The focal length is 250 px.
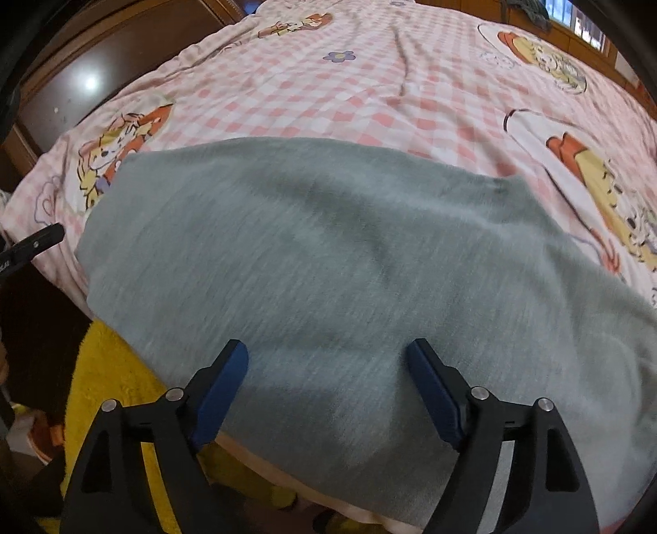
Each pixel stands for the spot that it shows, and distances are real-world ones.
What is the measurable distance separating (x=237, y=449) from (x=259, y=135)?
0.765ft

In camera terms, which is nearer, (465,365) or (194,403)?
(194,403)

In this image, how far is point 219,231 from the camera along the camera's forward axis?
0.136m

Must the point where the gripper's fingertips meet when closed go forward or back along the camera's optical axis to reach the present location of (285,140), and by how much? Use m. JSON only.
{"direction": "forward", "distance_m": 0.029}

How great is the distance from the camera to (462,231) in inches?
4.77

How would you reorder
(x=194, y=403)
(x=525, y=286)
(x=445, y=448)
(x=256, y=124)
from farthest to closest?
1. (x=256, y=124)
2. (x=525, y=286)
3. (x=445, y=448)
4. (x=194, y=403)

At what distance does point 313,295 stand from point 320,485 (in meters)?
0.093

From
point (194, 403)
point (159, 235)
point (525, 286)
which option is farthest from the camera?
point (159, 235)

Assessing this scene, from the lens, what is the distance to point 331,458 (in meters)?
0.091

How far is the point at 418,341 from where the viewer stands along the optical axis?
10.0cm

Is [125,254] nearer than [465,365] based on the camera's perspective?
No

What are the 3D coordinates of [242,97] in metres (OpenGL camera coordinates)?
(-0.107, 0.221, -0.242)

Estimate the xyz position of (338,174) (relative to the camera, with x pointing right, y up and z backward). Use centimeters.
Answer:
(0.6, 6.0, -14.0)

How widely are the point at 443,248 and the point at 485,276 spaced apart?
27 millimetres

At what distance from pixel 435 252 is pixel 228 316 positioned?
108 mm

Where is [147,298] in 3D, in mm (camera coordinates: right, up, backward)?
(-113, -14, -128)

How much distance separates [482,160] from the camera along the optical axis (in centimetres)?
15.4

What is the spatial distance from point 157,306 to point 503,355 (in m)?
0.189

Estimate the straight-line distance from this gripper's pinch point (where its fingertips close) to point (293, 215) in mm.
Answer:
72

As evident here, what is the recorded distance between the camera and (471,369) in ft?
0.312

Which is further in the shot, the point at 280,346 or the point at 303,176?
the point at 303,176

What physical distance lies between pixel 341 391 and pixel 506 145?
0.229m

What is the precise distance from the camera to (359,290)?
115mm

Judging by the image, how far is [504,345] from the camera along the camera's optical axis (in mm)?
96

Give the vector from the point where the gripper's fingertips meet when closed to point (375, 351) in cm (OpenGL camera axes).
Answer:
(1.9, 0.4, 2.5)

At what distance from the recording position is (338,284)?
0.384 ft

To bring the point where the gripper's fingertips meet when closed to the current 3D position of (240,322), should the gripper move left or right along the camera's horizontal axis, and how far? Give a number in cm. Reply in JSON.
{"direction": "left", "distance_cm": 4.4}
